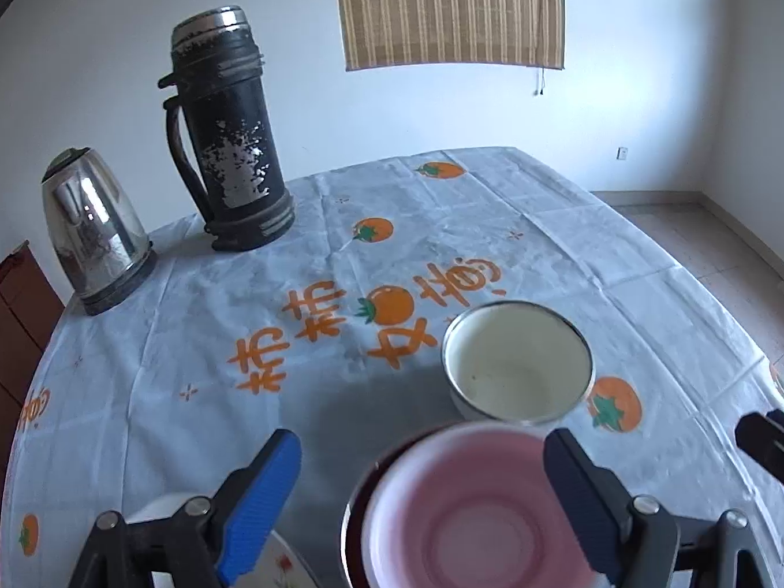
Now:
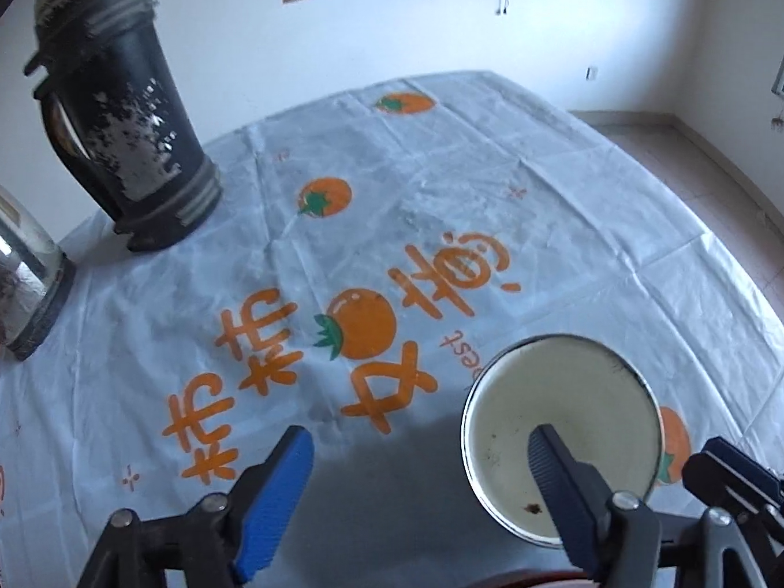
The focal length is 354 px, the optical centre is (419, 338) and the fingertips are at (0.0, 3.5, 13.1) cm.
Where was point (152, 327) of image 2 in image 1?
[229, 297]
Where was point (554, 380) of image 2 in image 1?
[517, 337]
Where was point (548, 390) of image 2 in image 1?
[513, 344]
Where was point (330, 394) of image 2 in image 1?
[361, 342]
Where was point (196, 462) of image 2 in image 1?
[251, 379]
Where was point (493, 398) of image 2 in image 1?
[471, 346]
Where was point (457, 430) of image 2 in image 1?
[443, 363]
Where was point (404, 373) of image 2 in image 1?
[415, 334]
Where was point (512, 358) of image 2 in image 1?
[482, 314]
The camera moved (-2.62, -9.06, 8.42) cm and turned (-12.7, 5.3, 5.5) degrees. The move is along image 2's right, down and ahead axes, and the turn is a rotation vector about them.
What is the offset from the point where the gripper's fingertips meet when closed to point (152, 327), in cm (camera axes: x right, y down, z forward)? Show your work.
Match in image 1: (229, 297)
Lens distortion: noticeable, but triangulation still works here
With the camera's turn undone = (229, 297) rotated by (12.7, -5.3, -5.5) degrees = (166, 232)
Parallax in y = 232 - 327 = -95 px
Pixels from centre = 232 - 338 = -106 px
Depth = (focal length · move down - pixels from centre · move ahead) / parallax = (354 · (-9.06) - (-106) · 8.42) / (-95) = (-3207.24 - (-892.52)) / (-95) = -2314.72 / (-95) = 24.4 cm
Right of the camera ≈ -23.4 cm
Down from the camera ≈ -0.9 cm
From the fingertips = (right, down, depth) - fingertips = (-23.4, -0.9, 24.4) - (0.0, 3.5, 13.1) = (-23.4, -4.4, 11.3) cm
Would the fingertips close on that exact spot? no
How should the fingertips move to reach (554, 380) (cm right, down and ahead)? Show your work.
Match in image 1: (517, 337)
Lens distortion: small
With the camera's turn undone = (517, 337) rotated by (12.7, -5.3, -5.5) degrees = (480, 250)
Parallax in y = 250 - 380 = -130 px
Pixels from centre = 250 - 338 = -88 px
Depth = (focal length · move down - pixels from centre · move ahead) / parallax = (354 · (-9.06) - (-88) · 8.42) / (-130) = (-3207.24 - (-740.96)) / (-130) = -2466.28 / (-130) = 19.0 cm
Right of the camera ≈ 7.7 cm
Down from the camera ≈ 2.4 cm
From the fingertips = (right, down, depth) - fingertips = (7.7, 2.4, 19.0) - (0.0, 3.5, 13.1) = (7.7, -1.1, 5.9) cm
Would the fingertips close on that exact spot? no
